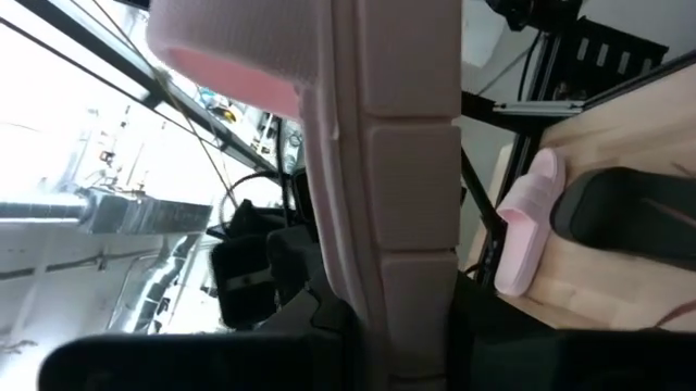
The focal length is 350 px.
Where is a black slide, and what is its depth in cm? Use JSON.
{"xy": [624, 210], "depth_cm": 37.6}
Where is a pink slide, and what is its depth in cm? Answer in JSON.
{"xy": [525, 206], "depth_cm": 54.7}
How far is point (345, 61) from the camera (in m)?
0.060
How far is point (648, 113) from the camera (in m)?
0.431
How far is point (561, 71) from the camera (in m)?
0.681
